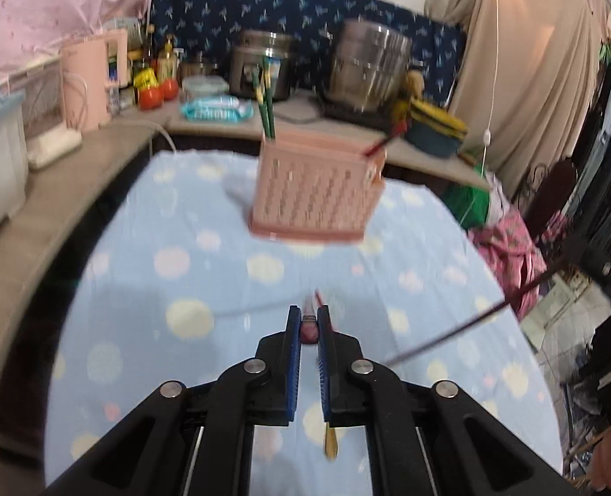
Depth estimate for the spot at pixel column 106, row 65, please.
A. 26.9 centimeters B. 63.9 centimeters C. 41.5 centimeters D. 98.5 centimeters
C
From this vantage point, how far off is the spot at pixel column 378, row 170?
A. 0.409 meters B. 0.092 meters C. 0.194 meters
A
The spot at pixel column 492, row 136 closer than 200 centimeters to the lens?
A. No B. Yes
B
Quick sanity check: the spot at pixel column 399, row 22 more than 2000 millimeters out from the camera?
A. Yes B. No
B
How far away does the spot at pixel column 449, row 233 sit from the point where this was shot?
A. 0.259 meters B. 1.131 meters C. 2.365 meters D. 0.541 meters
D
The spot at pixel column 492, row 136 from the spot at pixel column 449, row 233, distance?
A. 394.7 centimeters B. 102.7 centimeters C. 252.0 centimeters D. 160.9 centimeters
B
